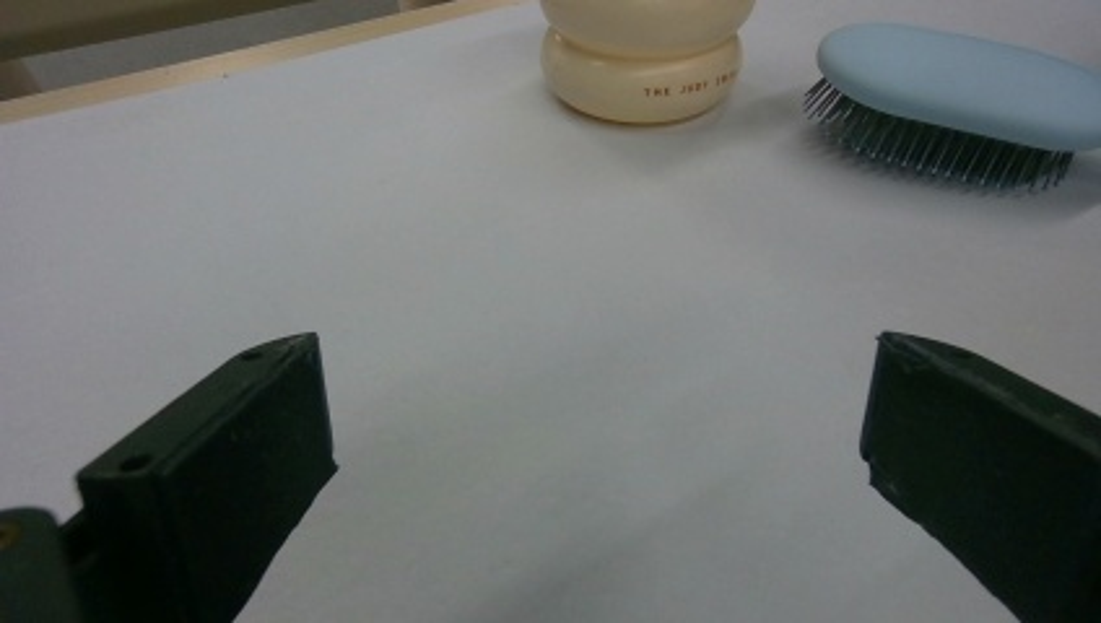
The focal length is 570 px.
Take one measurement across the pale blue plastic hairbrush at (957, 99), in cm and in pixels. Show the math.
Physical size: about 6.3 cm
Endpoints: (941, 175), (971, 38)
Size in the image = sqrt((971 - 941)^2 + (175 - 38)^2) = 140 px
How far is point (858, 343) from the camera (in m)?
0.188
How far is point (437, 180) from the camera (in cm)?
25.5
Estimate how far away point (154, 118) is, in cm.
29.8
